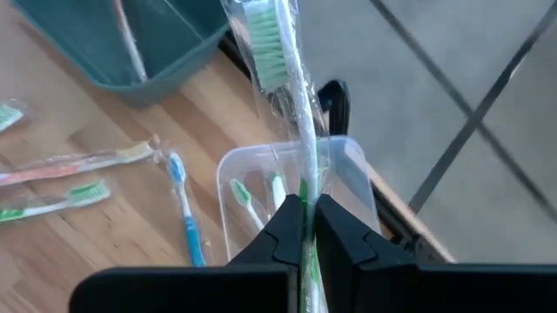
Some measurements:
The green toothbrush at [278, 60] or the spot at [17, 238]: which one is farther away from the camera?
Answer: the spot at [17, 238]
From the camera, how far is the spot at [356, 40]?
Answer: approximately 58.0 inches
Who's closer to the camera, the spot at [77, 27] or the spot at [265, 15]?
Answer: the spot at [265, 15]
what depth is the spot at [373, 62] at
Answer: approximately 58.5 inches
What distance is the spot at [204, 197] from the camera at?
Answer: approximately 11.5 inches
What distance separates the spot at [531, 170] from the camera?
Answer: approximately 68.7 inches
If you measured straight from the spot at [77, 27] to the green toothbrush at [278, 60] with a ruler, what would you get?
Answer: approximately 11.2 inches
how far away is the spot at [204, 197] from the spot at [265, 15]
Answer: approximately 9.0 inches
